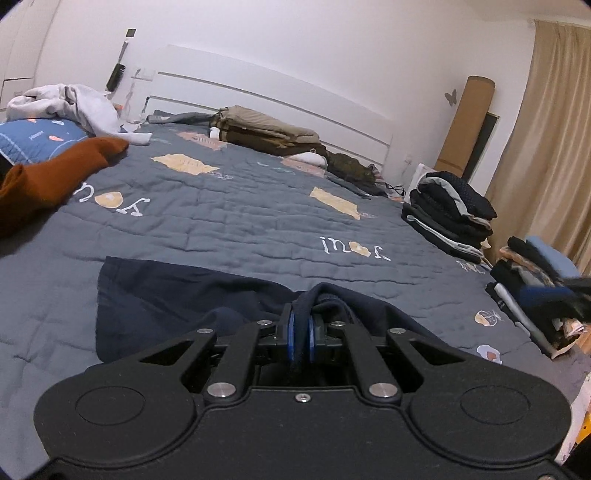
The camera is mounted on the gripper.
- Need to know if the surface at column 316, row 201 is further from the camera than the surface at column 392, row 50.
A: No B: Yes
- A: No
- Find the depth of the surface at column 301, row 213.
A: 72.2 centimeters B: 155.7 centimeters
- A: 72.2 centimeters
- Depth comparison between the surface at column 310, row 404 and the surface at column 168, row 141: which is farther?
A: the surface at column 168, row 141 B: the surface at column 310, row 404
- A: the surface at column 168, row 141
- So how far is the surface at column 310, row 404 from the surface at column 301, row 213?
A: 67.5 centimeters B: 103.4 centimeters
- A: 67.5 centimeters
